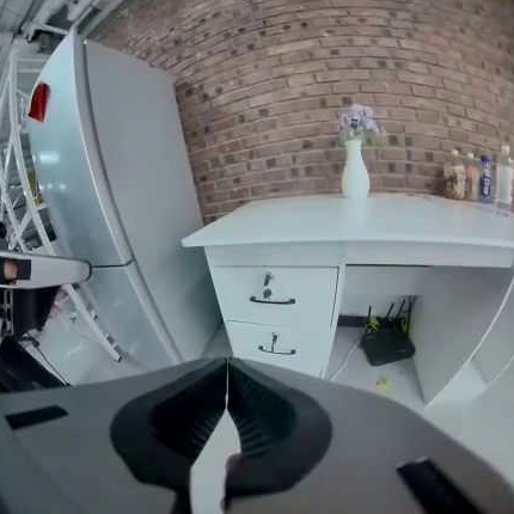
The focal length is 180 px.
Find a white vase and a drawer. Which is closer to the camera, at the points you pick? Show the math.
White vase: at (356, 184), depth ≈ 53.4 cm
Drawer: at (300, 297), depth ≈ 41.4 cm
Depths: 41.4 < 53.4
Closer to the camera: drawer
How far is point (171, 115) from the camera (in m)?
0.680
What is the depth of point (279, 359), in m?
0.544
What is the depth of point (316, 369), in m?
0.512
